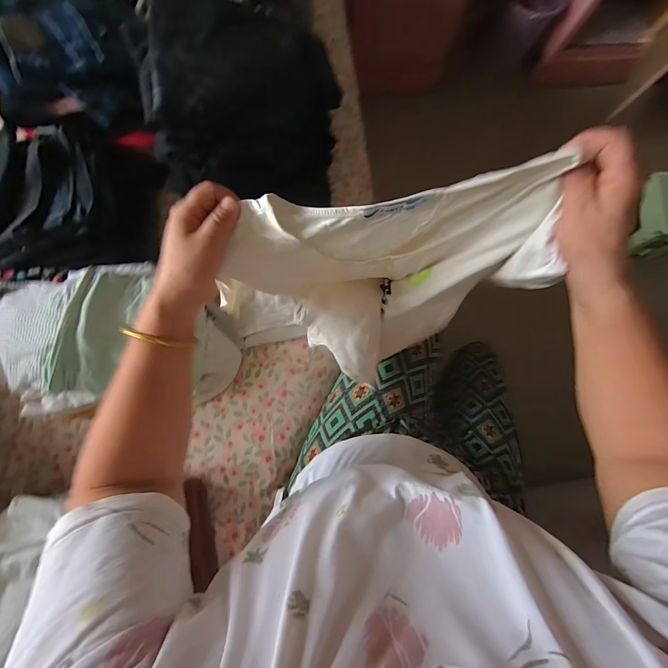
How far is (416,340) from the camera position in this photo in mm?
482

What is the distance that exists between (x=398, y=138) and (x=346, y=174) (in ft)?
2.035

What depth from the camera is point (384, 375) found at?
0.531 m

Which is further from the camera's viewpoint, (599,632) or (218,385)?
(218,385)

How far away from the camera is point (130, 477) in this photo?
11.06 inches

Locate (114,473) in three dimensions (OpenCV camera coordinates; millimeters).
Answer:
(-191, 121, 269)

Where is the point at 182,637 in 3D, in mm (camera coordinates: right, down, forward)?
(-88, 176, 179)

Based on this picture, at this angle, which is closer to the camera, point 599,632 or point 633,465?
point 599,632

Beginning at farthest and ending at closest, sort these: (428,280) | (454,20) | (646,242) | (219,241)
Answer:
(646,242), (454,20), (428,280), (219,241)

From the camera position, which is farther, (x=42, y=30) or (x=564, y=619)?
(x=42, y=30)

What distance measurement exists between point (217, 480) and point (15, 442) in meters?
0.337

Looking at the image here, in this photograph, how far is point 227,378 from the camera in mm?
575

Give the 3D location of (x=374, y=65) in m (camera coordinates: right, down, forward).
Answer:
(0.130, -0.864, 0.996)

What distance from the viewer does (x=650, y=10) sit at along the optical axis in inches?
40.31

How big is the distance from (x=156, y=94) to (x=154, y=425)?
0.436 meters

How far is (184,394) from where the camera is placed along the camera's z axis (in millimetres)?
317

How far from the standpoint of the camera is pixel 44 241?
18.78 inches

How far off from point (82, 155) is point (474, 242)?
2.055 ft

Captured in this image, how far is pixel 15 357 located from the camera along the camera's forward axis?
468mm

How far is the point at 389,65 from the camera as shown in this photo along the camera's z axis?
0.994 metres

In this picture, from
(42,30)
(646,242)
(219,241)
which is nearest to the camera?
(219,241)

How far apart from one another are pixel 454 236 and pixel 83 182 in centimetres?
58.6

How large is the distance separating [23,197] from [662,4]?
5.930 feet
